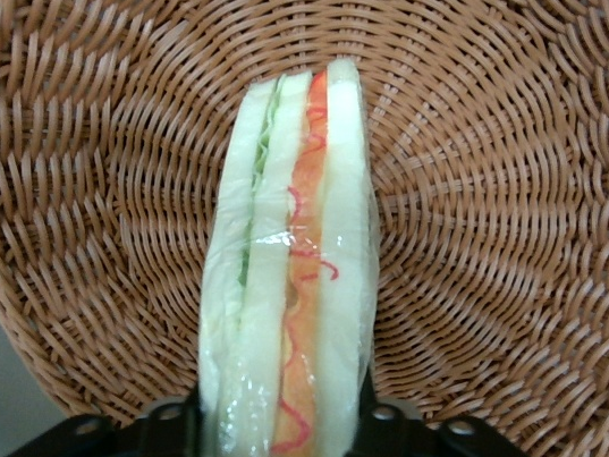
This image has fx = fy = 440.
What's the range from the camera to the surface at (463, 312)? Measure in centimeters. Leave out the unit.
20.6
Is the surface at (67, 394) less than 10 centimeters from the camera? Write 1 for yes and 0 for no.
0
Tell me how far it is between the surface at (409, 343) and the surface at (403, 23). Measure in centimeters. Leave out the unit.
14.6
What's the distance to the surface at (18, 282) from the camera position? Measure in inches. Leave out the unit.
7.5
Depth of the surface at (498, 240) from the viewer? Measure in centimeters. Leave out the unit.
19.6
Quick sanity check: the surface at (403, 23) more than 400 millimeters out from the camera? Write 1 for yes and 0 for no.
0
